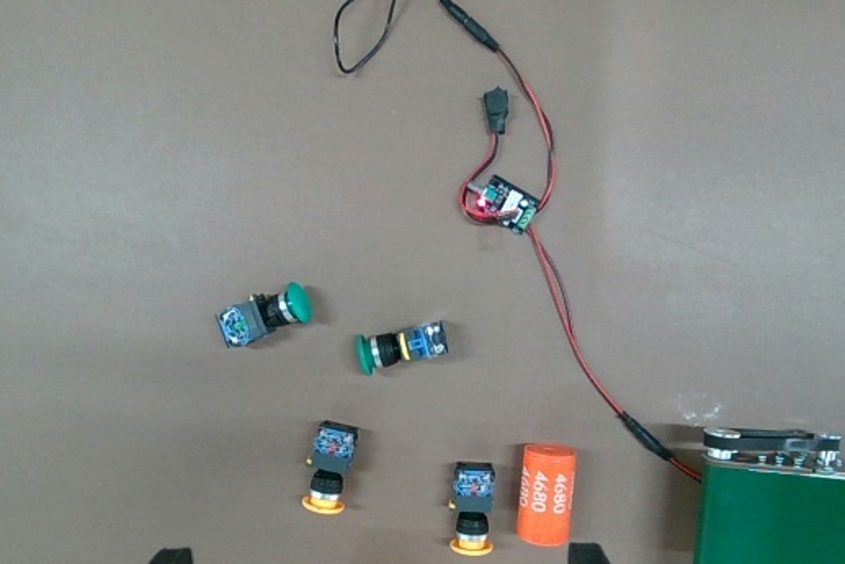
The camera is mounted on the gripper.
Width of the orange cylinder near (548, 465) greater than 0.91 inches?
[A] No [B] Yes
[B]

